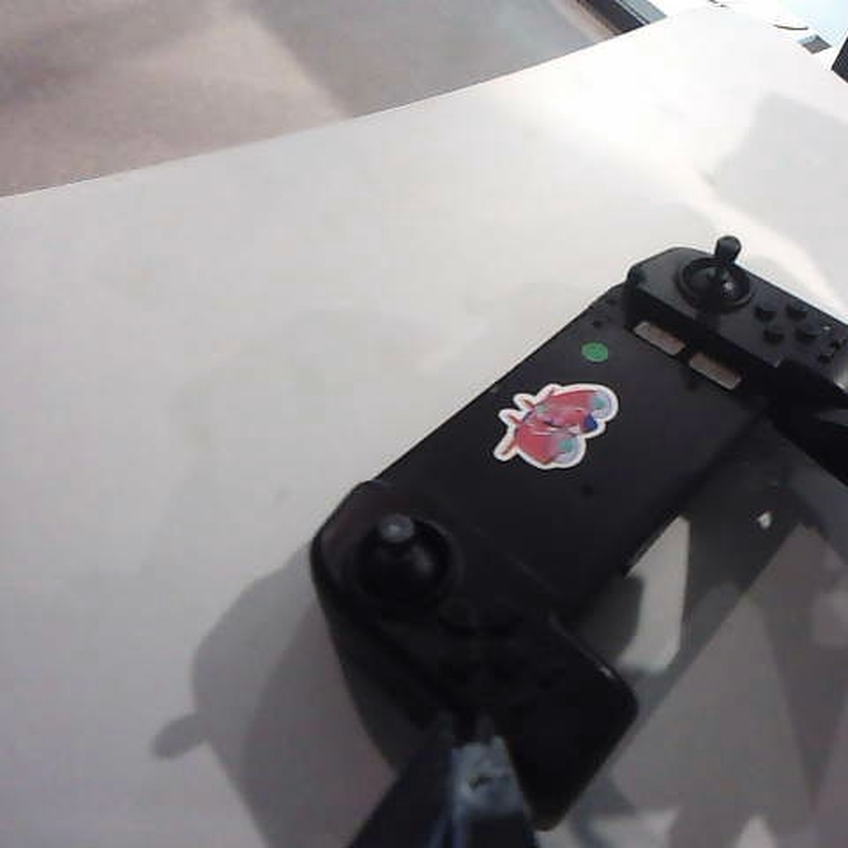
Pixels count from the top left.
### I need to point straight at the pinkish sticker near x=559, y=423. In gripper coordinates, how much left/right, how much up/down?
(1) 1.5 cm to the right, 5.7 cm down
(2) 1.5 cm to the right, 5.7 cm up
1

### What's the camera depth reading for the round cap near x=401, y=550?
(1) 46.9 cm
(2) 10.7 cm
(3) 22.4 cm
3

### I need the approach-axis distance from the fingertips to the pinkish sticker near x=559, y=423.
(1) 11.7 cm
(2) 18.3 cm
2

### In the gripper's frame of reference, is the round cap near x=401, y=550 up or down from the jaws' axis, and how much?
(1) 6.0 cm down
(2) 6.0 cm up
1

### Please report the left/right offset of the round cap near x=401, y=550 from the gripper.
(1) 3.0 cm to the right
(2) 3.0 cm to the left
2

